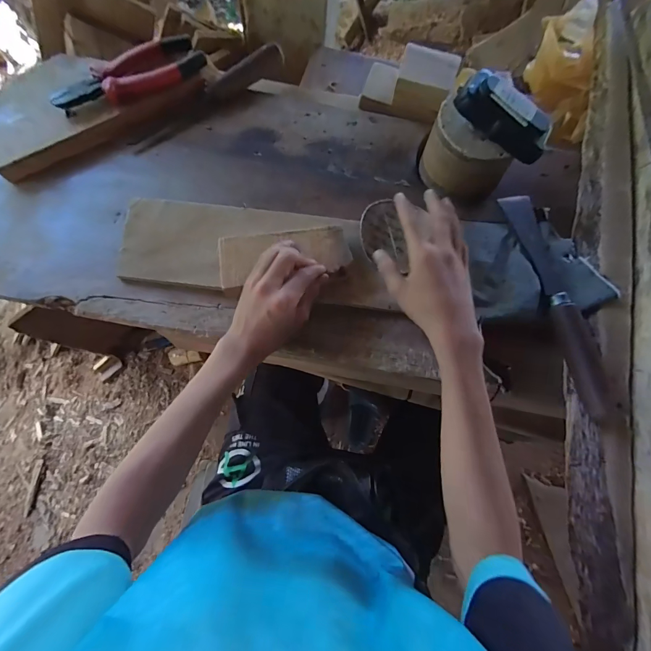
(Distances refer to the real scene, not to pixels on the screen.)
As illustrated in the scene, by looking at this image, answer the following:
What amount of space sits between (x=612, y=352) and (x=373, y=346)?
250 millimetres

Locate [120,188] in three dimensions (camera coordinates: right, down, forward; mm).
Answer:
(-252, -168, 423)

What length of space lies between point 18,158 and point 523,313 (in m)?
0.600

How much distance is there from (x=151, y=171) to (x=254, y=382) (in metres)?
0.311

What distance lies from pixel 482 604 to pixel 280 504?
0.629 feet

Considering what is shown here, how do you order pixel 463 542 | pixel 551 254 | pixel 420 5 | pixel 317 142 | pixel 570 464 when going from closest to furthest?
1. pixel 463 542
2. pixel 570 464
3. pixel 551 254
4. pixel 317 142
5. pixel 420 5

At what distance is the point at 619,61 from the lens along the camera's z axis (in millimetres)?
472

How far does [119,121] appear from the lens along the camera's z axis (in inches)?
17.04

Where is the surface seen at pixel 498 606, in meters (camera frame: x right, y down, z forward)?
(0.121, 0.197, 0.242)

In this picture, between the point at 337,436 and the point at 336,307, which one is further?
the point at 337,436

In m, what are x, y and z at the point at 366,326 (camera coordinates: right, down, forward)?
(0.045, 0.001, 0.381)

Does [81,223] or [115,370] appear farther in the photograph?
[115,370]

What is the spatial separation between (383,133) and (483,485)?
43.6 centimetres

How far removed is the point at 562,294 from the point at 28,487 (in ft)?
4.789

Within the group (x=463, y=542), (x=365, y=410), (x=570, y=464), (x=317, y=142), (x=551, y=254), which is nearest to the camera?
(x=463, y=542)

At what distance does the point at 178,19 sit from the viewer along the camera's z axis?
0.588 metres

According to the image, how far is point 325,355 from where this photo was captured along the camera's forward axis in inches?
15.05

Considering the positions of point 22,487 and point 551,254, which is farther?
point 22,487

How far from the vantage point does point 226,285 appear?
13.98 inches

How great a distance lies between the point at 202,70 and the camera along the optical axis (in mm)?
452

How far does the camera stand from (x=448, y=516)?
0.313 metres

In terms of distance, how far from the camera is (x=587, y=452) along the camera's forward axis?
0.341m

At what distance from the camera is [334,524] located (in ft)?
1.160
